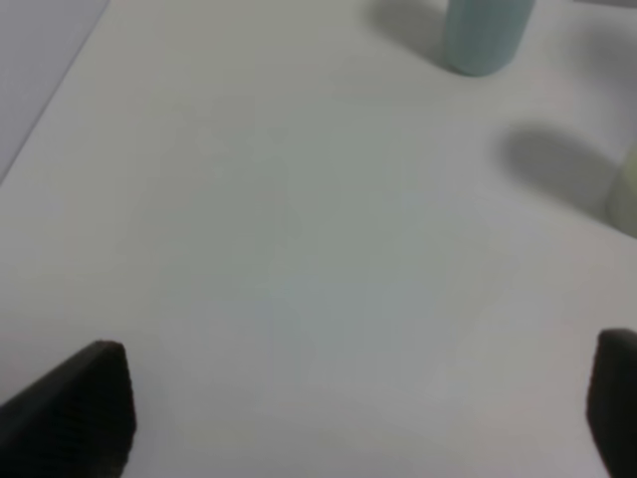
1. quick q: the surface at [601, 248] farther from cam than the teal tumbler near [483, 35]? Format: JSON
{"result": false}
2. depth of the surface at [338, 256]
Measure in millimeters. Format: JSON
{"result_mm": 365}
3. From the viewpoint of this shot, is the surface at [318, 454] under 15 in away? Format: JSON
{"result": true}
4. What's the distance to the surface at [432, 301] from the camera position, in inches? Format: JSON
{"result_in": 13.6}
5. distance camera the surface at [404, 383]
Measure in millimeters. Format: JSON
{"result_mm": 313}
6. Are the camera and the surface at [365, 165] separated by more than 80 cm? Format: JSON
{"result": false}
